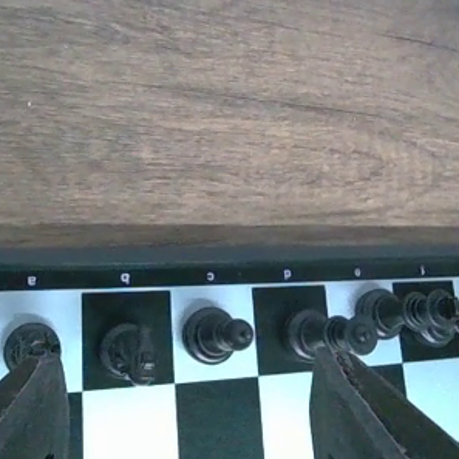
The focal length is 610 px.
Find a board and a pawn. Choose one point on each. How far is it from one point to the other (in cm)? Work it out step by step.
Board: at (203, 450), depth ~ 20.3 cm
Pawn: at (214, 334), depth ~ 20.3 cm
Difference in the image plane ~ 4.0 cm
Depth difference = 20.3 - 20.3 = 0.0 cm
Distance = sqrt(difference in the image plane**2 + depth difference**2) = sqrt(4.0**2 + 0.0**2) = 4.0 cm
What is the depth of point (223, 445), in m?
0.206
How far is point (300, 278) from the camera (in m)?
0.232
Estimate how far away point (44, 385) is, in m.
0.084
